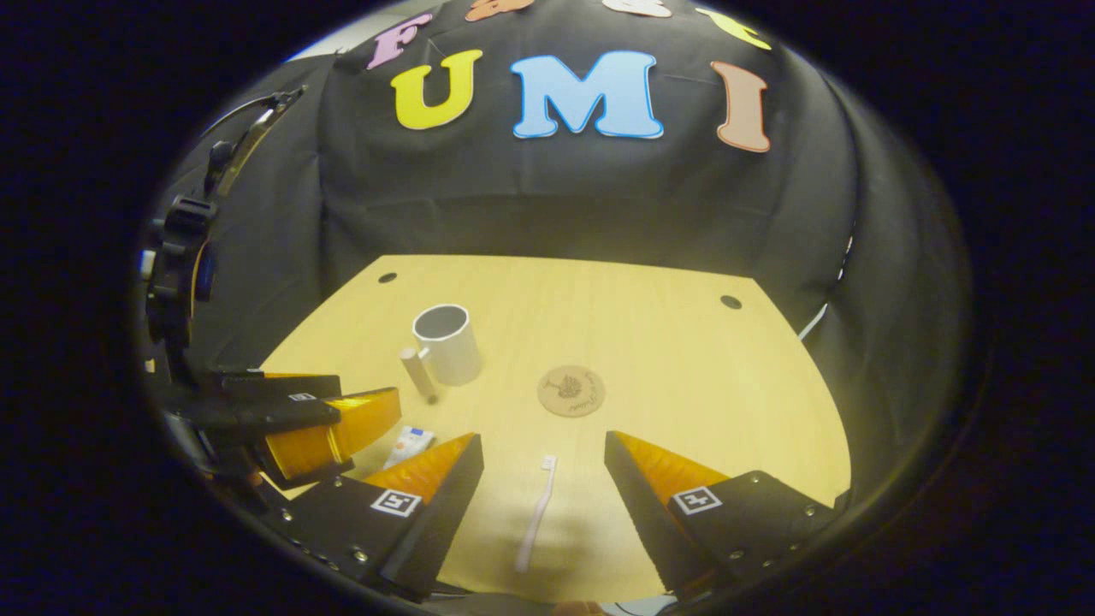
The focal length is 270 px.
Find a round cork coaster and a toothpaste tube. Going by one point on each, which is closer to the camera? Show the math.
Round cork coaster: pixel (571, 386), depth ≈ 35.6 cm
Toothpaste tube: pixel (416, 439), depth ≈ 25.3 cm
Comparison: 25.3 < 35.6
Closer: toothpaste tube
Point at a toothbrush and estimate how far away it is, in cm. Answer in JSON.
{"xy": [549, 459], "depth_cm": 26.8}
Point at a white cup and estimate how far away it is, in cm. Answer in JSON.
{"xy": [442, 323], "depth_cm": 36.3}
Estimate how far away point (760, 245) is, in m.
0.534
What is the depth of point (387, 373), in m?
0.359
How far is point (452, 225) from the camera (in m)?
0.728
